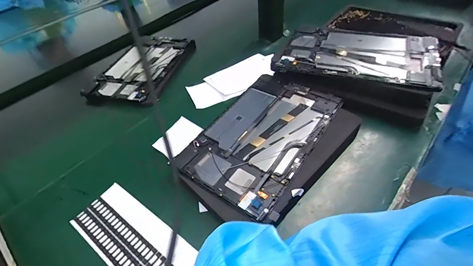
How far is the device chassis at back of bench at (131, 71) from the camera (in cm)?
57.0
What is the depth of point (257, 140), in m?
0.358
